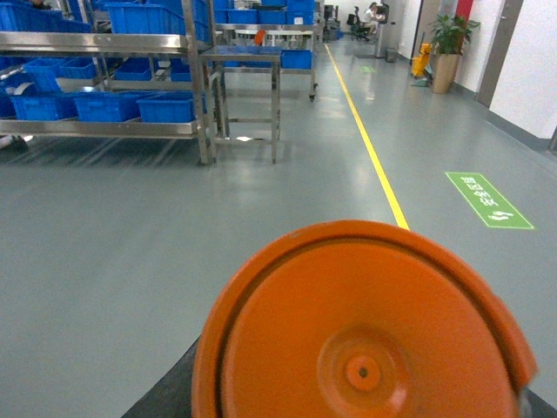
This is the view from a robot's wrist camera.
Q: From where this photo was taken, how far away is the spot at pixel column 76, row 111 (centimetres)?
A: 260.9 cm.
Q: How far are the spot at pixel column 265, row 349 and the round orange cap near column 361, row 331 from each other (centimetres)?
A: 2.1 cm.
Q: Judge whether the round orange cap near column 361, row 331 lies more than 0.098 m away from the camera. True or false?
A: False.
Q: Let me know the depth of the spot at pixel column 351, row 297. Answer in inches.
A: 3.0 in.
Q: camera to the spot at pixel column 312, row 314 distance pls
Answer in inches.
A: 3.0 in.
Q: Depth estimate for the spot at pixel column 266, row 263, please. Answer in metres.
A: 0.076 m.
